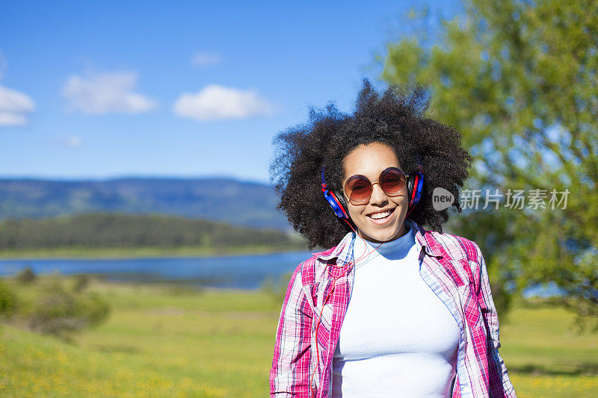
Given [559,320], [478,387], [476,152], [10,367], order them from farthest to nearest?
[559,320] → [476,152] → [10,367] → [478,387]

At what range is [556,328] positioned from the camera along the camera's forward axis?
27938 millimetres

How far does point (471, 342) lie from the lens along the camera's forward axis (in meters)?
1.99

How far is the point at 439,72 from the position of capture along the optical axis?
38.0ft

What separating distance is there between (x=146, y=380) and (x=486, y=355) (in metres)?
10.9

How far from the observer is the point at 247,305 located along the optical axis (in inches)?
2415

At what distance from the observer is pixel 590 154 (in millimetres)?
8828

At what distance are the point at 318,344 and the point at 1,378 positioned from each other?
8154 mm

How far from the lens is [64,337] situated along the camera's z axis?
27750 mm

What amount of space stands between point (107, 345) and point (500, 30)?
1082 inches

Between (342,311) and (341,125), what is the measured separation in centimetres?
104

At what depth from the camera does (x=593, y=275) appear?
8148 millimetres

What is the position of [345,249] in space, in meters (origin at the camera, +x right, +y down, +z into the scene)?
(0.20, 0.22, 2.21)

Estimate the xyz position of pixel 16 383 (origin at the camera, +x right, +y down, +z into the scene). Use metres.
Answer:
(-4.49, 2.94, 8.09)

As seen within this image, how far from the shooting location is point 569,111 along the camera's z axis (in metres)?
9.55

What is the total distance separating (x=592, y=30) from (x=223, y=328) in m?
37.7

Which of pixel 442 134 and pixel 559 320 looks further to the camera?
pixel 559 320

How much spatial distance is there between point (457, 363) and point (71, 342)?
28.9 metres

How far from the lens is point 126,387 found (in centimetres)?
1018

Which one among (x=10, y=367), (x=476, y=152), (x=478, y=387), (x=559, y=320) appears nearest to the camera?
(x=478, y=387)

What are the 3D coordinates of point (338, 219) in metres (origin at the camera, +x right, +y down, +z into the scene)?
(0.21, 0.11, 2.68)

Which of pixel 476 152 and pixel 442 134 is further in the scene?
pixel 476 152
